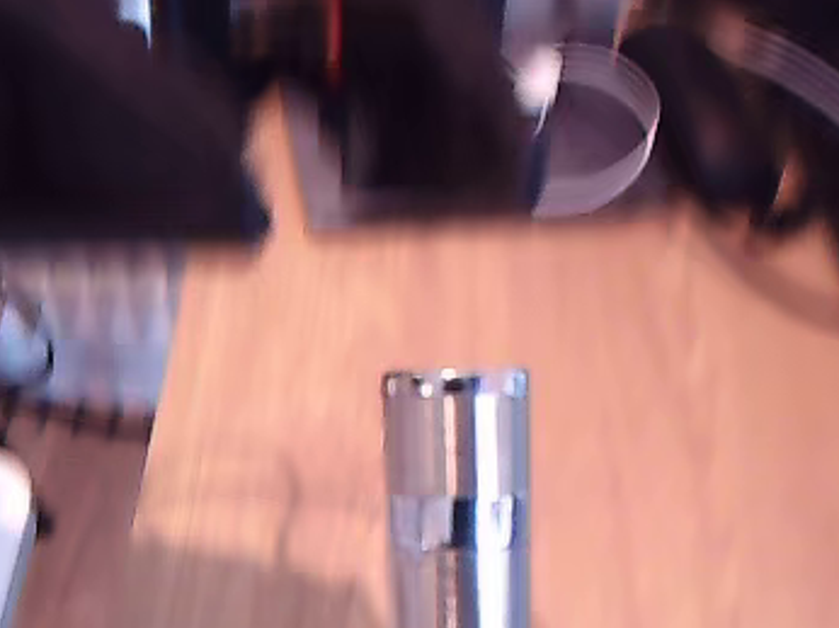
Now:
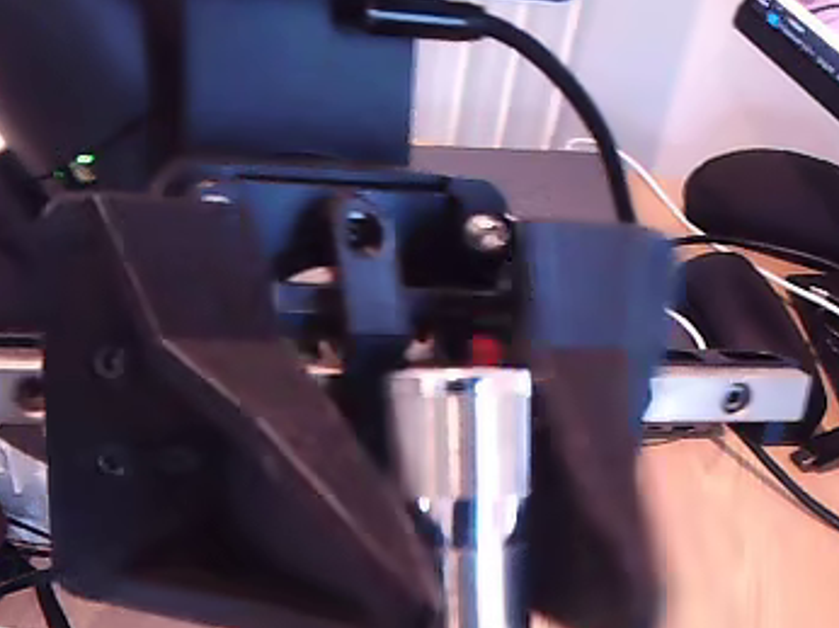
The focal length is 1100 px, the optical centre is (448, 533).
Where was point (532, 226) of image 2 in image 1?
moved
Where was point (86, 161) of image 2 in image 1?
out of view
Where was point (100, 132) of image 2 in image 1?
out of view
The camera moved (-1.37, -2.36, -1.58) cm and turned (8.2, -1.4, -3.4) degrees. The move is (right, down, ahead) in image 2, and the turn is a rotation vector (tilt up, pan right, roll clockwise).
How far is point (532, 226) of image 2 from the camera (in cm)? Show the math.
Match in image 1: it moved, so can't triangulate
Depth ≈ 16.9 cm
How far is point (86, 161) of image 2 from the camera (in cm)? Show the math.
Match in image 1: out of view, so can't triangulate
Depth ≈ 22.3 cm
